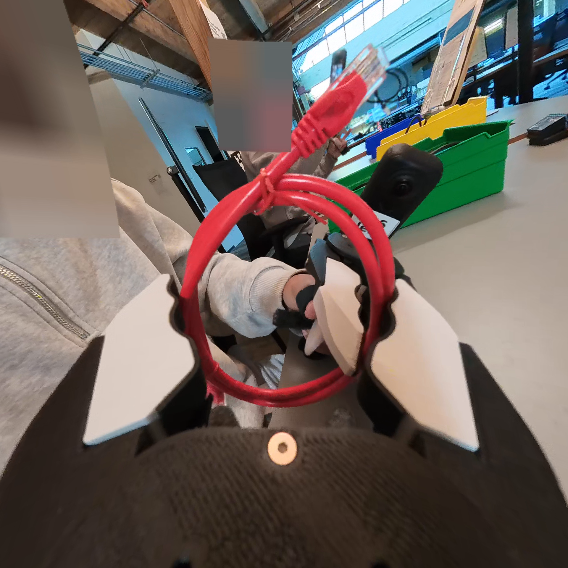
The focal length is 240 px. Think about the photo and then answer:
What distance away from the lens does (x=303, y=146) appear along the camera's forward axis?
0.101 m

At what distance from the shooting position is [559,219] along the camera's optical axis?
0.282m

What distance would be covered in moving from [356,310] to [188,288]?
9.3cm

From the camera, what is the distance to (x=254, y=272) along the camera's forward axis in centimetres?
33.9

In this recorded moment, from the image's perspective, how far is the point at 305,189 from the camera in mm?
98

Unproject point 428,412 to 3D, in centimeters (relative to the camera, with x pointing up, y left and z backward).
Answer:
(-3.3, -3.8, -6.2)

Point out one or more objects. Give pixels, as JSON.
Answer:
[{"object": "cable coil", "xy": [196, 255]}]

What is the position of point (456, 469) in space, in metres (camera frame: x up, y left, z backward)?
(-0.040, -0.037, -0.051)

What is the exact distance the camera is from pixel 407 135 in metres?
0.711

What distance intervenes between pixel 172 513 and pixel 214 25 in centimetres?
221.9

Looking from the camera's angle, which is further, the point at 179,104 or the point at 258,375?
the point at 179,104

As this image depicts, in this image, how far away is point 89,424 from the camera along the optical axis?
0.189 ft

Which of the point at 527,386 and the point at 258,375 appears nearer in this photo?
the point at 527,386

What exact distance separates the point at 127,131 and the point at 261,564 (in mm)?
4601

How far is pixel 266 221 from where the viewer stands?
117.4 centimetres

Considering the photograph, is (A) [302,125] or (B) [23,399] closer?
(A) [302,125]

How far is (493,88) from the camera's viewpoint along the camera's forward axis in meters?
3.139

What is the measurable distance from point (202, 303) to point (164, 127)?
4.683 m
